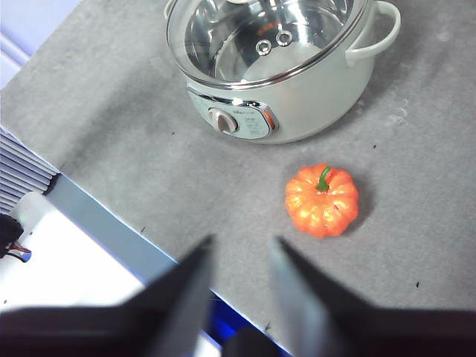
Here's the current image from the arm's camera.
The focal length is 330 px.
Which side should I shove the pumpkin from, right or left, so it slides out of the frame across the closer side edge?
left
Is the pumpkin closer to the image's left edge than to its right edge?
no
